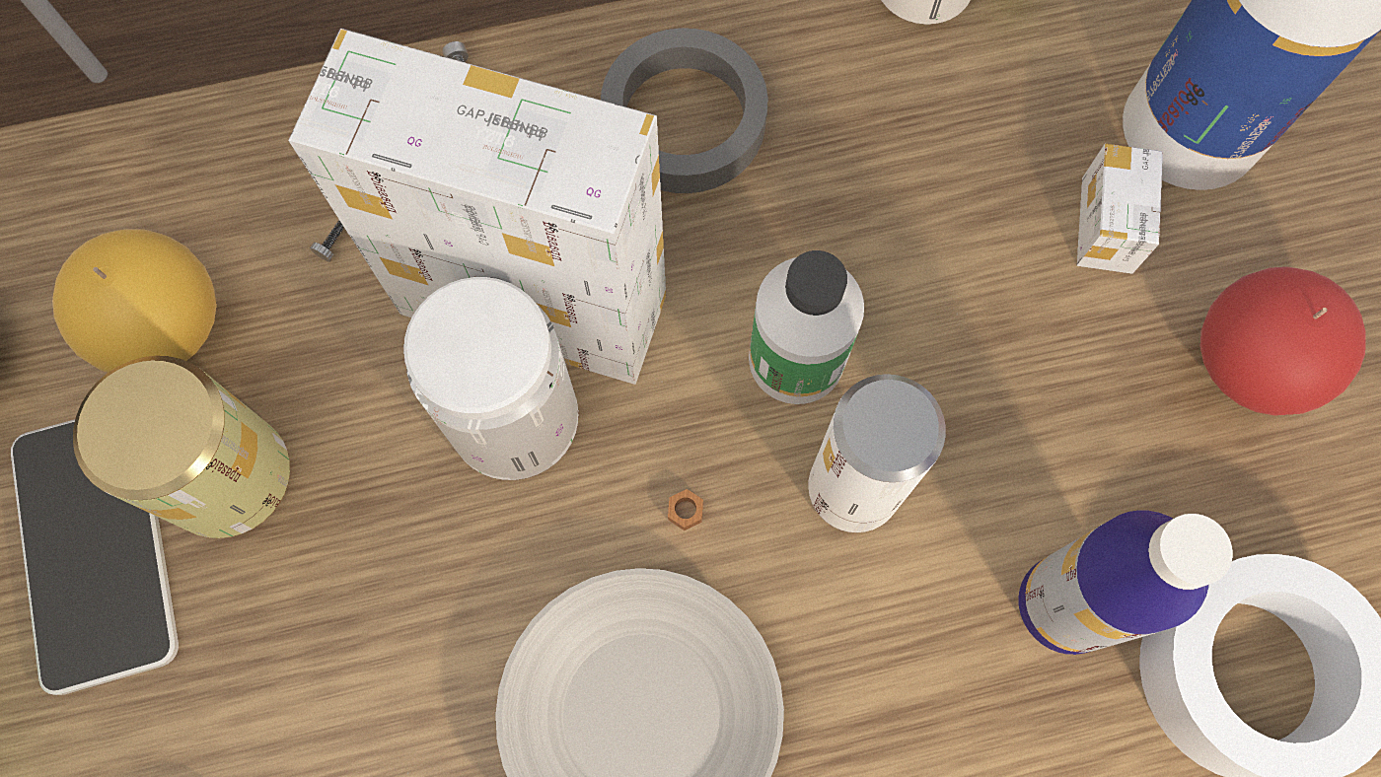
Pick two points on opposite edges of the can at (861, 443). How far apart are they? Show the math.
True size ≈ 5.0 cm
Opposite edges: (831, 419), (915, 486)
Apparent size = √((915 - 831)² + (486 - 419)²) = 107 px
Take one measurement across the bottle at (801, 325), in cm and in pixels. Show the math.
True size ≈ 5.4 cm
Opposite edges: (754, 318), (856, 335)
Apparent size = √((856 - 754)² + (335 - 318)²) = 103 px
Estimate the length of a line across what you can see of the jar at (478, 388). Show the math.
True size ≈ 7.3 cm
Opposite edges: (435, 421), (555, 332)
Apparent size = √((555 - 435)² + (421 - 332)²) = 149 px
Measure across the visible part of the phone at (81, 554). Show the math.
True size ≈ 7.6 cm
Opposite edges: (25, 563), (162, 542)
Apparent size = √((162 - 25)² + (563 - 542)²) = 139 px
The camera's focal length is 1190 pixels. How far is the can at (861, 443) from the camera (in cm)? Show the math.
Depth = focal length · true size / apparent size = 1190 · 5.0 / 107 = 55.6 cm
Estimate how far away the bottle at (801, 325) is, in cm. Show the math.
Depth = focal length · true size / apparent size = 1190 · 5.4 / 103 = 62.4 cm
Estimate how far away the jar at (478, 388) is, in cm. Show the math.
Depth = focal length · true size / apparent size = 1190 · 7.3 / 149 = 58.3 cm
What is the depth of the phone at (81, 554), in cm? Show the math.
Depth = focal length · true size / apparent size = 1190 · 7.6 / 139 = 65.1 cm
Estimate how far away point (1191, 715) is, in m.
0.60
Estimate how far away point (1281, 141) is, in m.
0.75
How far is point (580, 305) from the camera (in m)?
0.60
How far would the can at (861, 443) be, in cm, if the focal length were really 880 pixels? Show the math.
Depth = focal length · true size / apparent size = 880 · 5.0 / 107 = 41.1 cm
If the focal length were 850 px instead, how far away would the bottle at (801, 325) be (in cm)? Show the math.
Depth = focal length · true size / apparent size = 850 · 5.4 / 103 = 44.6 cm
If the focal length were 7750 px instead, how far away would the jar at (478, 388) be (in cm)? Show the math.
Depth = focal length · true size / apparent size = 7750 · 7.3 / 149 = 379.7 cm
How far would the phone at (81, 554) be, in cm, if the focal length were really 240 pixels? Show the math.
Depth = focal length · true size / apparent size = 240 · 7.6 / 139 = 13.1 cm
